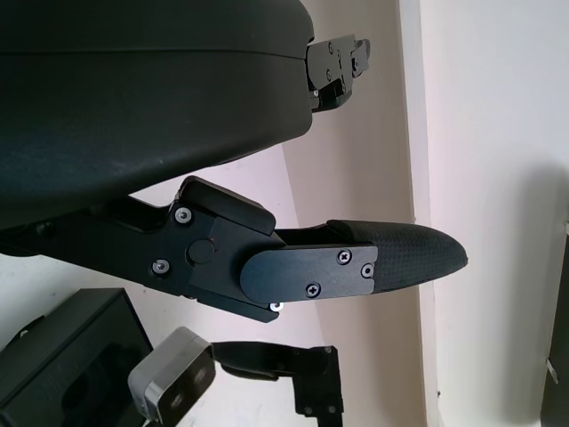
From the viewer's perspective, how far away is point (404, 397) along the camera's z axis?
845 mm

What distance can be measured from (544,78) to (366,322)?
22.03 inches

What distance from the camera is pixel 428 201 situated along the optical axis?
606 millimetres

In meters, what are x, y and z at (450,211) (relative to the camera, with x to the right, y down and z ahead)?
(0.329, 0.002, 0.686)

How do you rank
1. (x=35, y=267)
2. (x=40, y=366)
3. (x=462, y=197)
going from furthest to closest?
(x=462, y=197) > (x=35, y=267) > (x=40, y=366)

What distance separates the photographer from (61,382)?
169 millimetres

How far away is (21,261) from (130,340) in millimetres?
76

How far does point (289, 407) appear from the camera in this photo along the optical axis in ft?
1.90

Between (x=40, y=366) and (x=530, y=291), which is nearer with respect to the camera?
(x=40, y=366)

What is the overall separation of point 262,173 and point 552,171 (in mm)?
521

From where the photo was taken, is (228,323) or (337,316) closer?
(228,323)

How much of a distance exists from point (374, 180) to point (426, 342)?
386 mm

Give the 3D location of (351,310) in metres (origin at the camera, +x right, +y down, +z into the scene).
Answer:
(0.148, 0.217, 0.758)

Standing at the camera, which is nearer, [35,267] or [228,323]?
[35,267]

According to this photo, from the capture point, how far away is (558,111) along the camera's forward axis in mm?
578

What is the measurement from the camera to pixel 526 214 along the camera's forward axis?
0.66 meters

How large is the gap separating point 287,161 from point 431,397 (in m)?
0.65

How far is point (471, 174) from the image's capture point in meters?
0.65

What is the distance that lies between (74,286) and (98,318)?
0.04 meters

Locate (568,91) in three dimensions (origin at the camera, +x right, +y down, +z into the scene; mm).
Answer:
(463, -194, 563)

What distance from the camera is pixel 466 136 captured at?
2.035ft

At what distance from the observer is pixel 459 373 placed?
2.833 feet

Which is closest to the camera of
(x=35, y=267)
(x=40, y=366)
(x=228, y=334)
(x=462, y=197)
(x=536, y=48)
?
(x=40, y=366)
